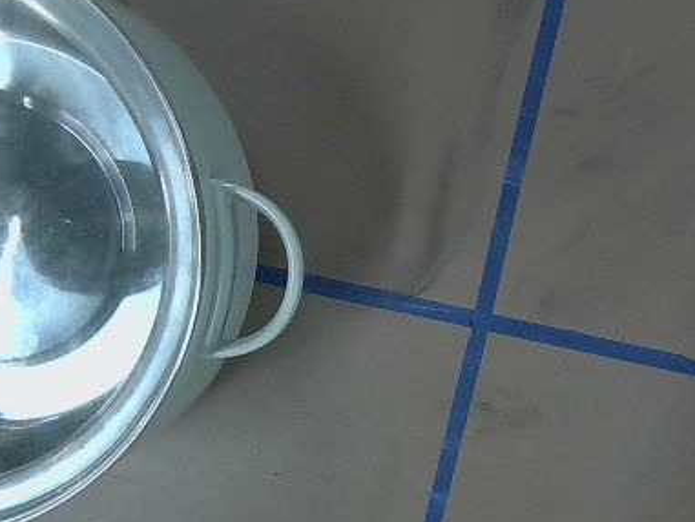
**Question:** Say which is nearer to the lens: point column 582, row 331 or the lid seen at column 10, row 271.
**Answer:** lid seen at column 10, row 271

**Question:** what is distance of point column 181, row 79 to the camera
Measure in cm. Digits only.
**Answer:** 36.2

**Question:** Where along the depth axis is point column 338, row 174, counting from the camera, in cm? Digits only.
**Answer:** 45.8

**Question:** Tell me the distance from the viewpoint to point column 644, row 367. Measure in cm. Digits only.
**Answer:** 45.5

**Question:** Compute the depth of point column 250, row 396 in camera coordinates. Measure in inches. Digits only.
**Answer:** 18.4

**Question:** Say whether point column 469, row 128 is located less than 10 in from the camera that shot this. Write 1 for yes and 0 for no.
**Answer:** 0

